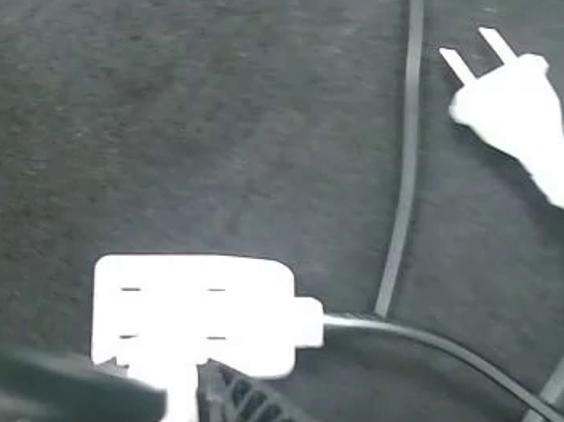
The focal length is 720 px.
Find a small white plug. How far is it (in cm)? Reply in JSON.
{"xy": [510, 106], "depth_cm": 19.4}
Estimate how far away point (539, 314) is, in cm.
19.5
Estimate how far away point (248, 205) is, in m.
0.202
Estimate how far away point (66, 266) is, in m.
0.202
